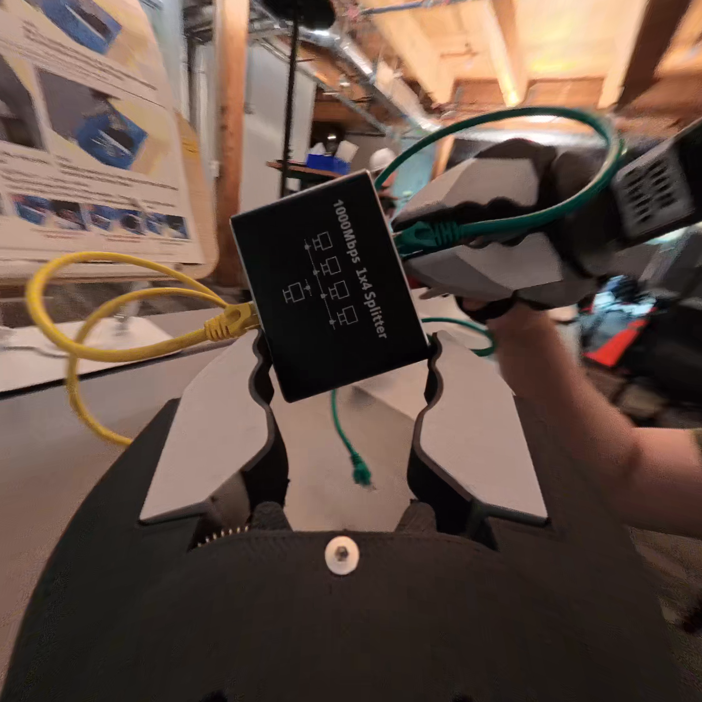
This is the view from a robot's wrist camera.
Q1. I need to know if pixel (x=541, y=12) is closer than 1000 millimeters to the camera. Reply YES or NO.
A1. NO

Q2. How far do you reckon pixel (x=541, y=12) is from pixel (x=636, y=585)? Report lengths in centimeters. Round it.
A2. approx. 563 centimeters

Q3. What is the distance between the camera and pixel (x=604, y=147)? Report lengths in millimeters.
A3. approx. 4519 millimeters

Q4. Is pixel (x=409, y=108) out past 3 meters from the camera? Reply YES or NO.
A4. YES

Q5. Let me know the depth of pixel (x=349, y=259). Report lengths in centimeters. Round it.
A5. approx. 12 centimeters

